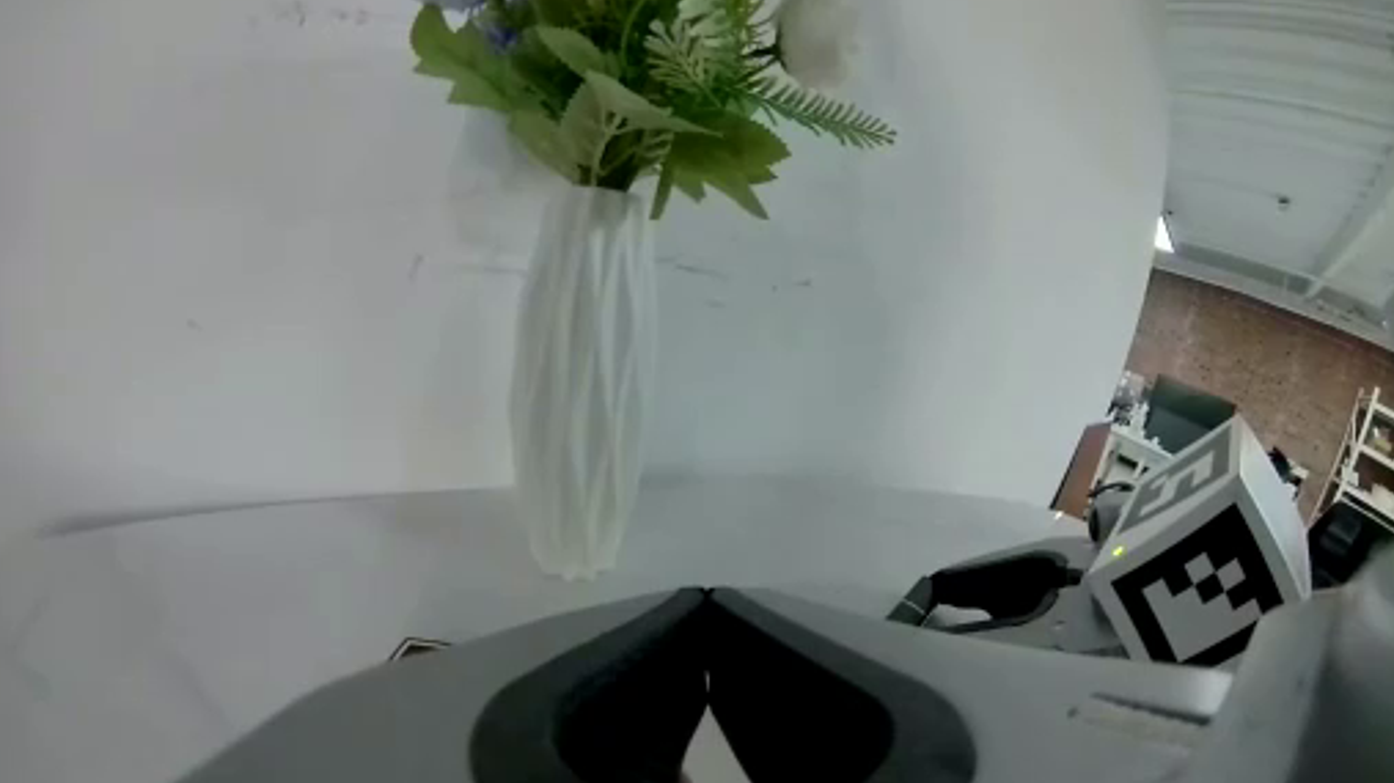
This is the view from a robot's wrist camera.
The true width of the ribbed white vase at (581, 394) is 6.4 cm.
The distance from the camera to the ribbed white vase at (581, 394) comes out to 17.7 cm.
